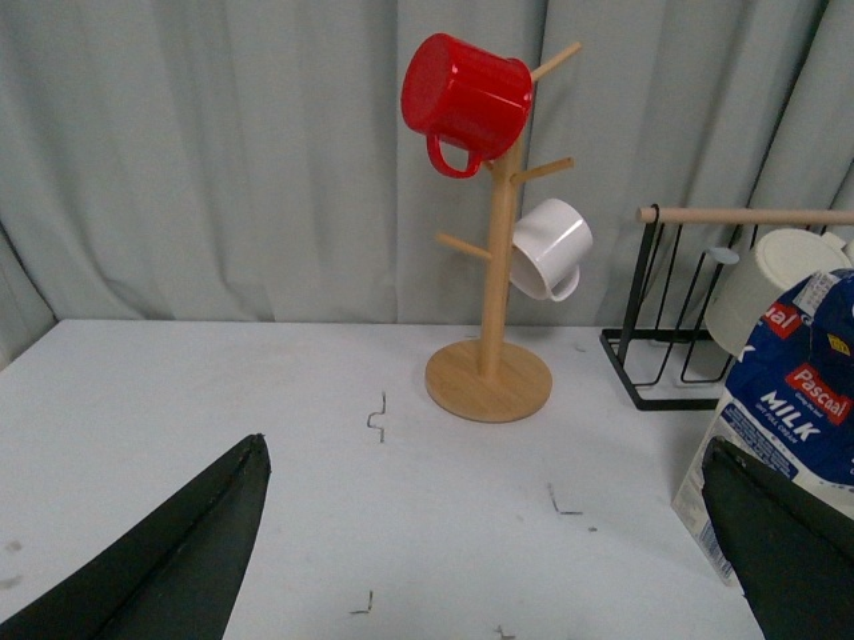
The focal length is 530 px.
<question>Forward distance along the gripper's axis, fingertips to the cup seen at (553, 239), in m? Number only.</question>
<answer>0.365</answer>
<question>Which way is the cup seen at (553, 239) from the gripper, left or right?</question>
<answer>right</answer>
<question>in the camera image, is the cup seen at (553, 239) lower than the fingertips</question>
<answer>no</answer>
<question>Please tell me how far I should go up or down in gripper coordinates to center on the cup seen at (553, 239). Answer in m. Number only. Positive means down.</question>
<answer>0.096</answer>
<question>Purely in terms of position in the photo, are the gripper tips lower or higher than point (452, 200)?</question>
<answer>lower</answer>
